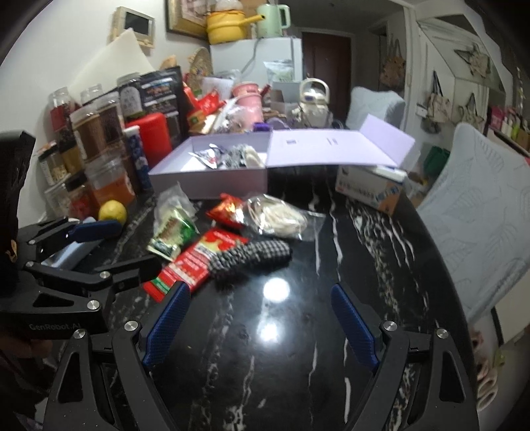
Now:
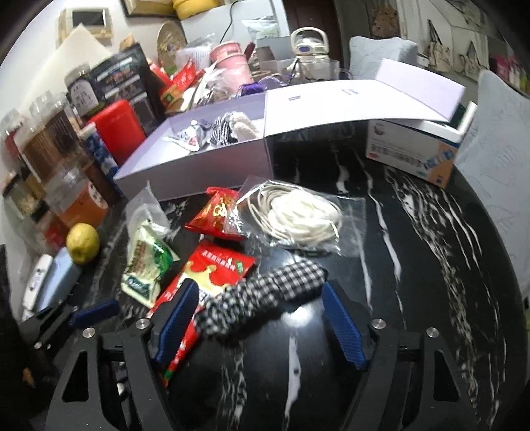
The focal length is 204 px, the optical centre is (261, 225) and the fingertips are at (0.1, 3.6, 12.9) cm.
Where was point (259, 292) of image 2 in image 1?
[250, 251]
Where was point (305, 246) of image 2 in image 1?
[280, 234]
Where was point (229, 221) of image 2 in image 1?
[235, 215]
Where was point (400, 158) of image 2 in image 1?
[359, 192]
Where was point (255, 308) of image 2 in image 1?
[247, 259]
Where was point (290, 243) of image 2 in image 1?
[271, 232]
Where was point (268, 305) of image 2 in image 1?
[255, 259]
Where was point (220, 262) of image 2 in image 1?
[225, 239]
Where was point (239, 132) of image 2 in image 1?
[248, 160]
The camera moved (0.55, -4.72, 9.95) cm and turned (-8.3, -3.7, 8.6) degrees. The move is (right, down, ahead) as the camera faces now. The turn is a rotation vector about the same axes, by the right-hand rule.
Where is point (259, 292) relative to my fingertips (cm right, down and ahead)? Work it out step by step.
Match in image 1: (250, 251)
Lens distortion: small
Corrected for the turn = (250, 251) rotated by (8.3, 3.7, -8.6) degrees = (265, 222)
Parallax in y = 222 - 292 = -70 px
Pixels from centre = 222 - 225 = -3 px
Depth = (focal length * move down - pixels from centre * move ahead) / parallax = (204 * (-4.72) - (-3) * 9.95) / (-70) = (-962.88 - (-29.85)) / (-70) = -933.03 / (-70) = 13.3 cm
Right of the camera = (x - centre x) * depth / focal length = (259 - 261) * 13.3 / 204 = -0.1 cm
Down from the camera = (y - centre y) * depth / focal length = (292 - 225) * 13.3 / 204 = 4.4 cm
Offset = (right, down, depth) - fingertips = (-0.1, 4.4, 13.3) - (0.1, 3.6, 12.9) = (-0.2, 0.8, 0.4) cm
Between the fingers? yes
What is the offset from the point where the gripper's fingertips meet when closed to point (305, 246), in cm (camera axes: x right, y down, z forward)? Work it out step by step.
Match in image 1: (280, 234)
Lens distortion: small
Corrected for the turn = (280, 234) rotated by (8.3, 3.7, -8.6) degrees = (292, 200)
Parallax in y = 200 - 246 = -46 px
Pixels from centre = 200 - 225 = -25 px
Depth = (focal length * move down - pixels from centre * move ahead) / parallax = (204 * (-4.72) - (-25) * 9.95) / (-46) = (-962.88 - (-248.75)) / (-46) = -714.13 / (-46) = 15.5 cm
Right of the camera = (x - centre x) * depth / focal length = (305 - 261) * 15.5 / 204 = 3.3 cm
Down from the camera = (y - centre y) * depth / focal length = (246 - 225) * 15.5 / 204 = 1.6 cm
Offset = (right, down, depth) - fingertips = (3.3, 1.6, 15.5) - (0.1, 3.6, 12.9) = (3.2, -2.0, 2.6) cm
Between the fingers? no
